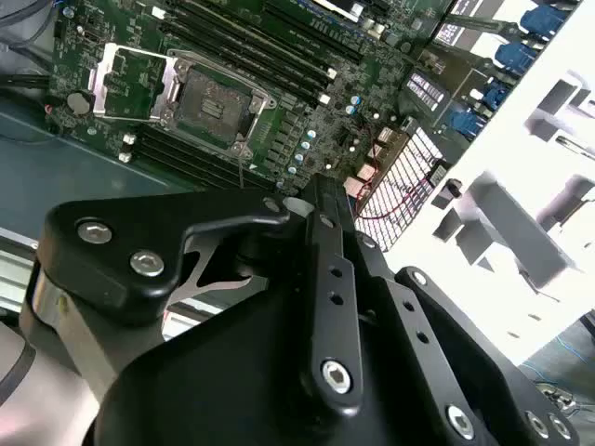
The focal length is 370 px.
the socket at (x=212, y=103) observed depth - 0.335 m
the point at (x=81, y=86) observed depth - 0.335 m
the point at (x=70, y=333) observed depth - 0.073 m
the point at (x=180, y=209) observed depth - 0.092 m
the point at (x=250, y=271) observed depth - 0.111 m
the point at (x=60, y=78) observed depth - 0.332 m
